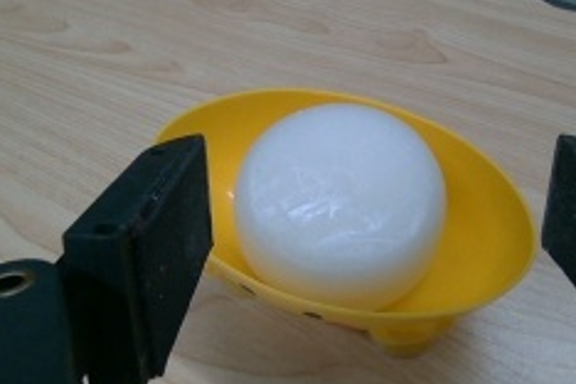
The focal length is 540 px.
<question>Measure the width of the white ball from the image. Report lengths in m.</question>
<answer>0.06</answer>
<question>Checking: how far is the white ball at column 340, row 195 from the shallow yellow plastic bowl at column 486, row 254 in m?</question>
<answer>0.05</answer>
